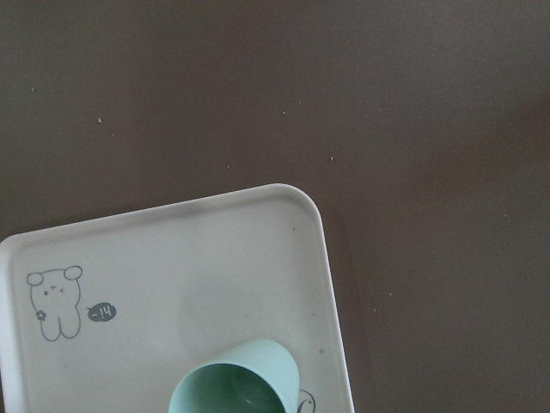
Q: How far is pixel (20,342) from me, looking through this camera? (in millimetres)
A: 362 millimetres
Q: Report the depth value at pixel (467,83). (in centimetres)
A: 28.6 centimetres
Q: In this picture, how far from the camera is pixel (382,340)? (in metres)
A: 0.293 metres
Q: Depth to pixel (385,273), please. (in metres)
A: 0.294 metres
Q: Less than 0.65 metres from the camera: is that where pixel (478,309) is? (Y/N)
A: Y
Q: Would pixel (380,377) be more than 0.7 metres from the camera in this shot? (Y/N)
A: N
